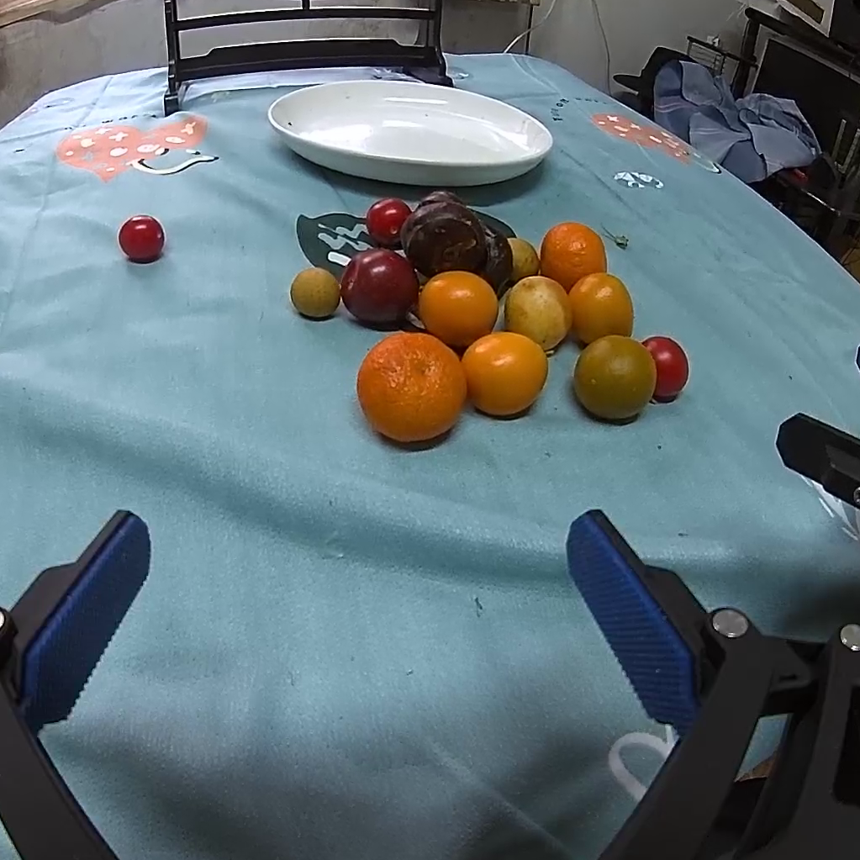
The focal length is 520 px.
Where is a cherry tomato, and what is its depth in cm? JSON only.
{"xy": [672, 361], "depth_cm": 21.9}
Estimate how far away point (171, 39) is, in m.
0.51
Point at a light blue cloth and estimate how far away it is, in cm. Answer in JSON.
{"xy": [358, 699], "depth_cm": 13.0}
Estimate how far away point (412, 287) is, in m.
0.25
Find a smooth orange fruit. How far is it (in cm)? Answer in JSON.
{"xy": [409, 381], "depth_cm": 19.7}
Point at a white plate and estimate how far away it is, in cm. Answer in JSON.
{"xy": [409, 134], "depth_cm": 46.2}
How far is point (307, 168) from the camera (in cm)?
39.1
